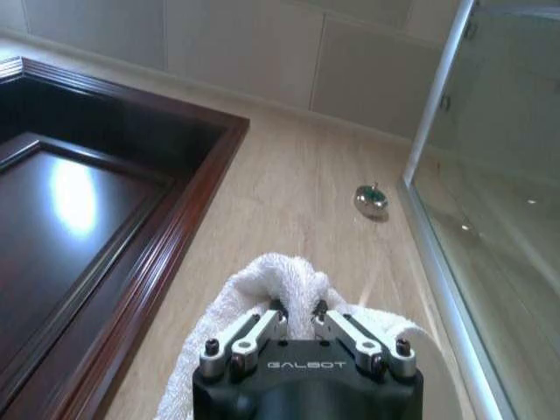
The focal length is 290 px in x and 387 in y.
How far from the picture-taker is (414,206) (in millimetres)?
753

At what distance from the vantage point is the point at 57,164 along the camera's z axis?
2.828 ft

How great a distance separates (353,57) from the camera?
106.1 cm

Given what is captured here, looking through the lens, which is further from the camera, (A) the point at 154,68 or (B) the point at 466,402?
(A) the point at 154,68

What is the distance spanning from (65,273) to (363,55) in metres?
1.03

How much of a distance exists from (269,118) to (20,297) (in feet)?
2.64

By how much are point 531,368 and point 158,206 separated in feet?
2.74

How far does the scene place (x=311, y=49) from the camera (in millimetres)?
1070

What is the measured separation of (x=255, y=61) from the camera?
1.12 meters

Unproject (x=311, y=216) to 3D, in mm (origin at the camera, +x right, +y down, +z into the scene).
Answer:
(69, 4, 695)

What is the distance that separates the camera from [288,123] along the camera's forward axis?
3.544 feet

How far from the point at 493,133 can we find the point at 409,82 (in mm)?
537

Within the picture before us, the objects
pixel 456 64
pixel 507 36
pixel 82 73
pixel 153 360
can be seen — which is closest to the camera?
pixel 153 360

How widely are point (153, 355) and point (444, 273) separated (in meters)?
0.54

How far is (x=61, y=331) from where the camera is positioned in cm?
48.6

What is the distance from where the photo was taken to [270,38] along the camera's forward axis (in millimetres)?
1078

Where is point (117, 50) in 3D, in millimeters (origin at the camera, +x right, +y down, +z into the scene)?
(-685, -512, 1179)

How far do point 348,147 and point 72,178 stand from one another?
0.89m

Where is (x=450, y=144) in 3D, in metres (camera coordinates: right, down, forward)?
(0.433, -0.135, 0.733)

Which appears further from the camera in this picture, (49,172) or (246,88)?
(246,88)

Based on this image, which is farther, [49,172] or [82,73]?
[82,73]

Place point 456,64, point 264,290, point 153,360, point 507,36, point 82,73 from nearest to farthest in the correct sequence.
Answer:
point 264,290
point 153,360
point 507,36
point 456,64
point 82,73

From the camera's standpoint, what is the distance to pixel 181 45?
3.726 feet
